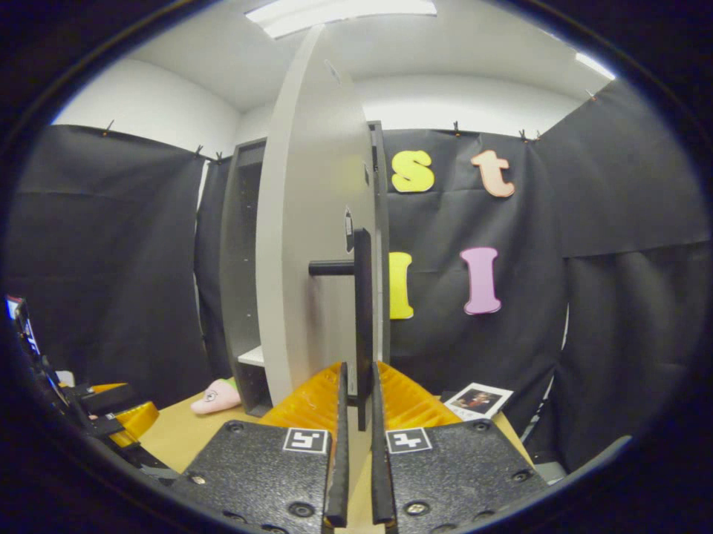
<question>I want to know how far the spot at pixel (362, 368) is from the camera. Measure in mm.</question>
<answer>About 121 mm.</answer>
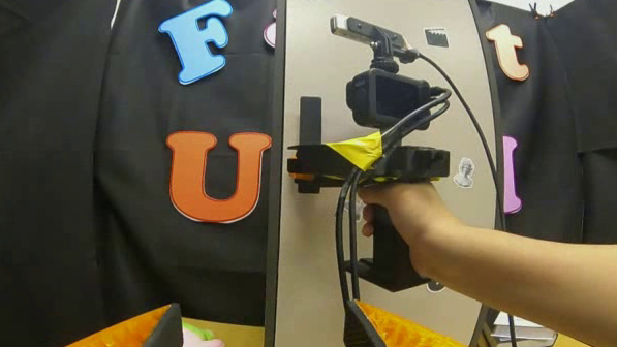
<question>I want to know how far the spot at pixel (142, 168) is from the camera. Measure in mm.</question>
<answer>About 948 mm.</answer>
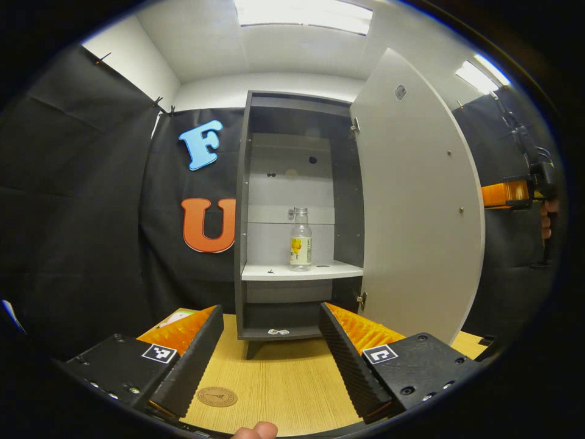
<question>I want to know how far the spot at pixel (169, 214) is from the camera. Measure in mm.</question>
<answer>About 764 mm.</answer>
